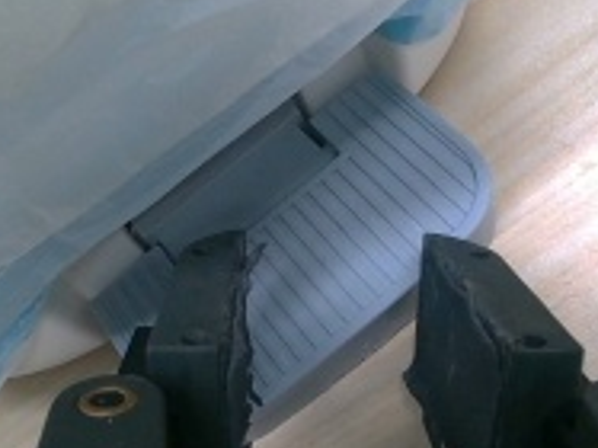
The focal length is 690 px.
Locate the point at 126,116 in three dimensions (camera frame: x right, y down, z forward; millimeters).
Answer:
(-22, -13, 87)

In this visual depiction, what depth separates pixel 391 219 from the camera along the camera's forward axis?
0.112 meters

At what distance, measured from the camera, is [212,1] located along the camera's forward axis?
0.081 metres

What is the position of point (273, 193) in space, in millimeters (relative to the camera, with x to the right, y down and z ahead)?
(-5, -5, 120)

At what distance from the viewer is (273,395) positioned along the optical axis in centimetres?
10.5

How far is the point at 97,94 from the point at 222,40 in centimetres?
1.7

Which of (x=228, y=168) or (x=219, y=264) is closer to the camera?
(x=219, y=264)

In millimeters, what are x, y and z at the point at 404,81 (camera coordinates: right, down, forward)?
(19, -26, 128)

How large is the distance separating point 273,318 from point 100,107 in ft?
0.145

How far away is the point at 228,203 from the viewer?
0.394ft

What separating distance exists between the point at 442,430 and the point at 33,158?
6.0 centimetres

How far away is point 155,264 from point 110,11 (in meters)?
0.048

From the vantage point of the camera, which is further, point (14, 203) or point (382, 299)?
point (382, 299)

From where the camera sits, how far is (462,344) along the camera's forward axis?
78mm

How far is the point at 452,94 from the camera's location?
139 millimetres

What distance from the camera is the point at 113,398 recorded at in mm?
68

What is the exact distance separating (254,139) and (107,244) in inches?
1.24

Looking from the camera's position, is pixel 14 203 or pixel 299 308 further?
pixel 299 308

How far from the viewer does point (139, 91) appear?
0.085 meters

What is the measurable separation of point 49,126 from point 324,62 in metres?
0.038

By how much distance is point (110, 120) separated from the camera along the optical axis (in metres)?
0.086
